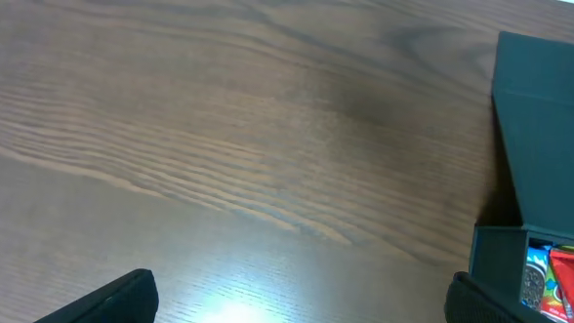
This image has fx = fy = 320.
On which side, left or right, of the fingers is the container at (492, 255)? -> right
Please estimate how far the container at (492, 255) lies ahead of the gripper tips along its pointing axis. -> about 180 mm
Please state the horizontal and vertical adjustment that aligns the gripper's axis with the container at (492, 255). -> right 196 mm; down 139 mm
